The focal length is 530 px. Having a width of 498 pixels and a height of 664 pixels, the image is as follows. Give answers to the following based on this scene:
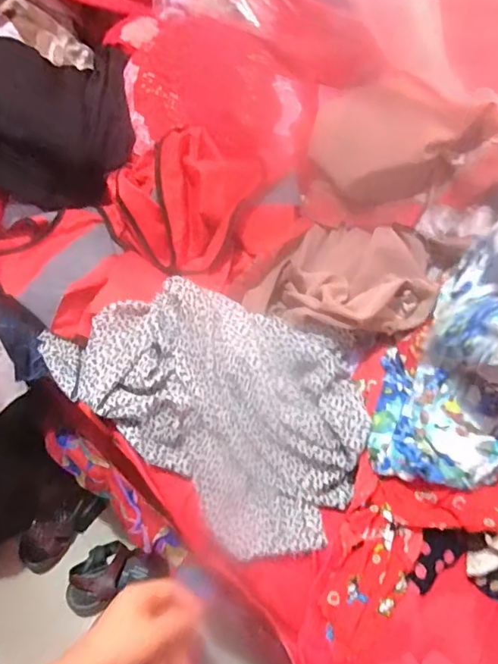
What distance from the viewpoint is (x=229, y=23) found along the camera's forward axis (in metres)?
0.704

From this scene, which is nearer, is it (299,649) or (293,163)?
(299,649)

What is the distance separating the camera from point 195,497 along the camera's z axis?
22.15 inches

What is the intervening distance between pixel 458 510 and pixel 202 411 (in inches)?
10.77

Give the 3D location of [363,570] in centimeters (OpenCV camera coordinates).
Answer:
(11.5, 24.1, 51.0)

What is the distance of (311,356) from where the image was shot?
1.877 ft

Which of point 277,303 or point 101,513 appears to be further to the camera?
point 101,513

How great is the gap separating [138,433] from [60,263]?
0.232 metres

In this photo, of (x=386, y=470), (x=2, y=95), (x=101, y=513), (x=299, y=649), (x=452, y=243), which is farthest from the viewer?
(x=101, y=513)

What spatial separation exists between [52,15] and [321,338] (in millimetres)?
694

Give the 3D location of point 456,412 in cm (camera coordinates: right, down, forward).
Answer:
(19.7, 8.0, 51.0)

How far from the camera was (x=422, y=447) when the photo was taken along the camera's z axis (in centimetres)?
50.9

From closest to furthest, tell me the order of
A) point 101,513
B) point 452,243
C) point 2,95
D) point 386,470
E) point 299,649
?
point 299,649
point 386,470
point 452,243
point 2,95
point 101,513

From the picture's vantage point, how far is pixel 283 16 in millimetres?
674

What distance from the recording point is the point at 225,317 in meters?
0.603

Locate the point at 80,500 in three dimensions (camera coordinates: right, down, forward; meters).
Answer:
(-0.341, 0.343, 1.018)

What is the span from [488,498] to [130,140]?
60.6cm

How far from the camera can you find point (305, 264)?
2.246 ft

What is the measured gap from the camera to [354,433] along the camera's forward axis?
1.795 ft

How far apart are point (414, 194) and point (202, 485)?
1.353 feet

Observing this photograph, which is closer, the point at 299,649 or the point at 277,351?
the point at 299,649

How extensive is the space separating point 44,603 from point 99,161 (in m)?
0.798

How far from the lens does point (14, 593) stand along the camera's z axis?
0.921 meters
